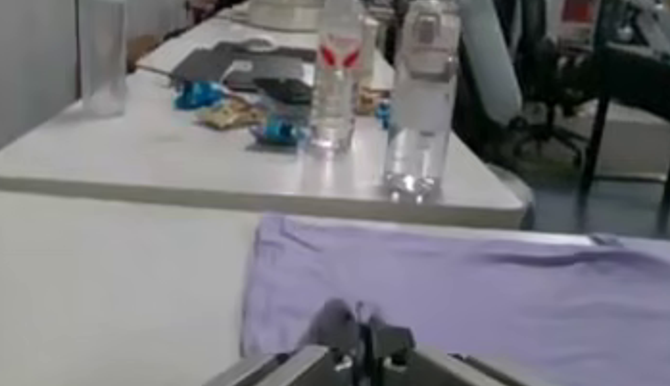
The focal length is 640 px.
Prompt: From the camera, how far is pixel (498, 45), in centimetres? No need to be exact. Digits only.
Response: 220

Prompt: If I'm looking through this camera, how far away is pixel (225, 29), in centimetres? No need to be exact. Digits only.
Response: 209

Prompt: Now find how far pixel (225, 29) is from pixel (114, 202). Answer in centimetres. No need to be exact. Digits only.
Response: 160

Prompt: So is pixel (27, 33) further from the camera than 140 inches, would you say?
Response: nope

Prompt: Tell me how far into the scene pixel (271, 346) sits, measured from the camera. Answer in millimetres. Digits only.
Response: 398

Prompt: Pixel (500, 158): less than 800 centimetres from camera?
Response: yep

